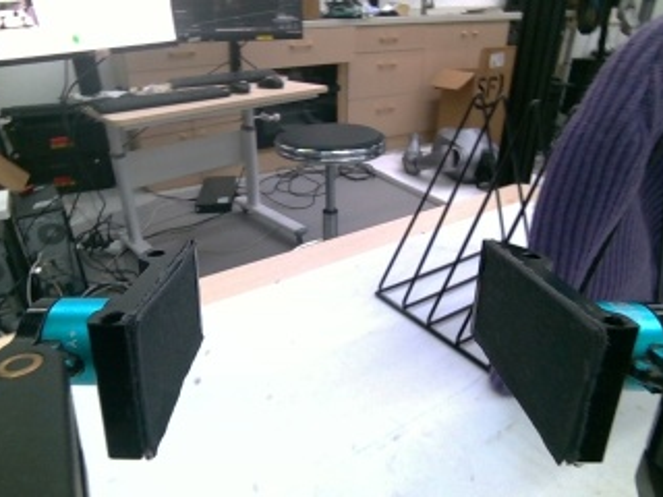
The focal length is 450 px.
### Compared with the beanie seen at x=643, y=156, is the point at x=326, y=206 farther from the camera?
yes

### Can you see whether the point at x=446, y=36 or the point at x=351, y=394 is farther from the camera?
the point at x=446, y=36

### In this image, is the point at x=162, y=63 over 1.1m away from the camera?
yes

